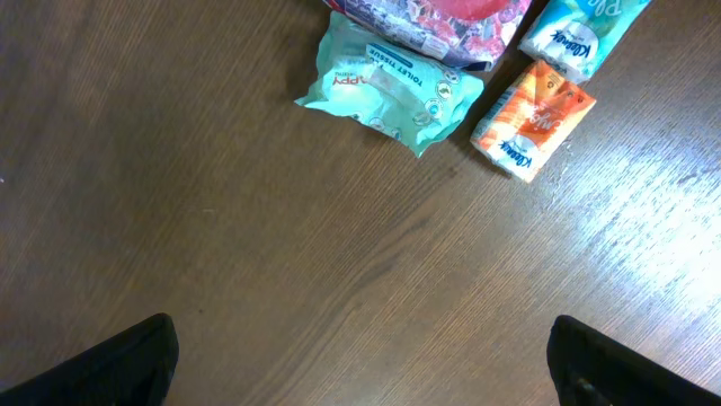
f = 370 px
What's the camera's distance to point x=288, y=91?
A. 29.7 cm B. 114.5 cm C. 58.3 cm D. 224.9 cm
A. 29.7 cm

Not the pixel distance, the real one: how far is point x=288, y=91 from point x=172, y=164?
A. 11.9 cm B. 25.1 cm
A. 11.9 cm

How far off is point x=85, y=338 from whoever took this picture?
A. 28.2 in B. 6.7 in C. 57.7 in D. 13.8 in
D. 13.8 in

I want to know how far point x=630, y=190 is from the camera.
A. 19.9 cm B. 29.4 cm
B. 29.4 cm

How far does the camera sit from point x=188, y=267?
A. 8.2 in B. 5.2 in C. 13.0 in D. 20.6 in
C. 13.0 in

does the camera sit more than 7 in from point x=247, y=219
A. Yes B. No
A. Yes

